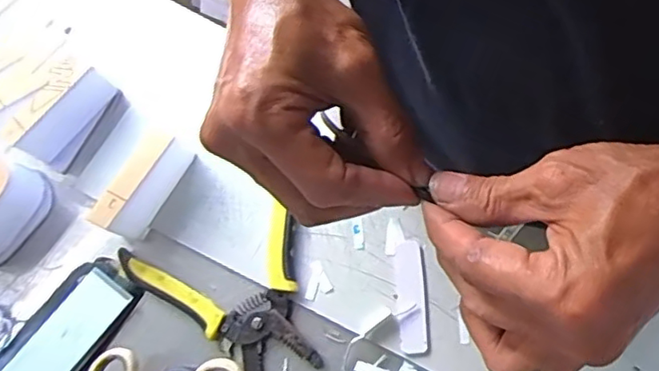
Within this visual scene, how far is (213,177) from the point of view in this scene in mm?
508

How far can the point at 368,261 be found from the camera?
0.461m

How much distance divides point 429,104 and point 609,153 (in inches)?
4.41

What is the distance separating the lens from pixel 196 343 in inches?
18.73

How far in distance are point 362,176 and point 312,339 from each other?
0.775 feet

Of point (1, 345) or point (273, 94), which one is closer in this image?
point (273, 94)

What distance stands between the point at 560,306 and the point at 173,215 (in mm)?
371

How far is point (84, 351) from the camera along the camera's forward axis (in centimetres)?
48.4

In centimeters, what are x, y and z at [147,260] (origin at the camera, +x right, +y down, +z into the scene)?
(-13.6, 5.7, 50.3)

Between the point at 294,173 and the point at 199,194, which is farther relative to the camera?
the point at 199,194

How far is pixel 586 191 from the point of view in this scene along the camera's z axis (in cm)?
21.2

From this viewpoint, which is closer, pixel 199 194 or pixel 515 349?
pixel 515 349

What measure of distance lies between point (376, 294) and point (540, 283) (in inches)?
9.97

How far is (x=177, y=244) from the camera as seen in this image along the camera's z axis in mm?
504

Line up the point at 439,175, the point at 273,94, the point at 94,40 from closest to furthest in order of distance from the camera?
the point at 273,94, the point at 439,175, the point at 94,40

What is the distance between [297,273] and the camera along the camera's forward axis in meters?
0.468

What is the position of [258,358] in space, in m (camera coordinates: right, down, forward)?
(-0.048, 0.126, 0.459)

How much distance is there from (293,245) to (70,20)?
0.302m

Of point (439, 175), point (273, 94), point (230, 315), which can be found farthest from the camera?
point (230, 315)

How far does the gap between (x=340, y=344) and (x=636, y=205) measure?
29.4cm

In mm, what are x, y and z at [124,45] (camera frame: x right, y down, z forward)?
(-194, -139, 624)

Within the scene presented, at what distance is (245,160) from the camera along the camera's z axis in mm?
261

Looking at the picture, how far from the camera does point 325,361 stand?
1.475 ft
